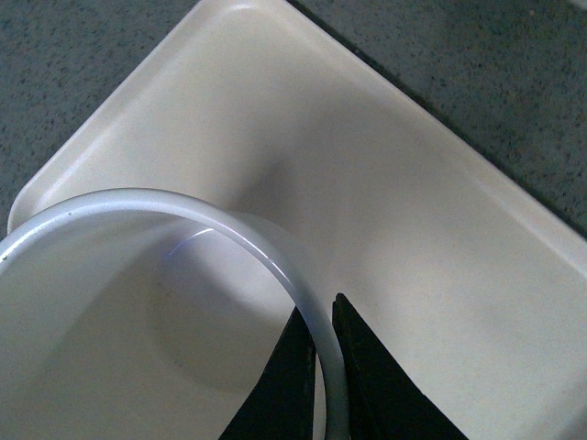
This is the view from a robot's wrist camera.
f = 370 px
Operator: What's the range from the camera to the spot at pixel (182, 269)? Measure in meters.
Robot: Depth: 0.163 m.
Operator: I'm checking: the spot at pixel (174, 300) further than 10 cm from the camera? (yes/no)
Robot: yes
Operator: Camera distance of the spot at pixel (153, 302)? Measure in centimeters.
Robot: 15.6 cm, roughly.
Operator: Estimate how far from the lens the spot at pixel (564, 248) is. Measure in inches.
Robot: 7.0 in, roughly.
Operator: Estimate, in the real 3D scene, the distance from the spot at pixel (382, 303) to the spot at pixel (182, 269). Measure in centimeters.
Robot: They're about 10.0 cm apart.
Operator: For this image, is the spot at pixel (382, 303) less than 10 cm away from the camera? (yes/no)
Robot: no
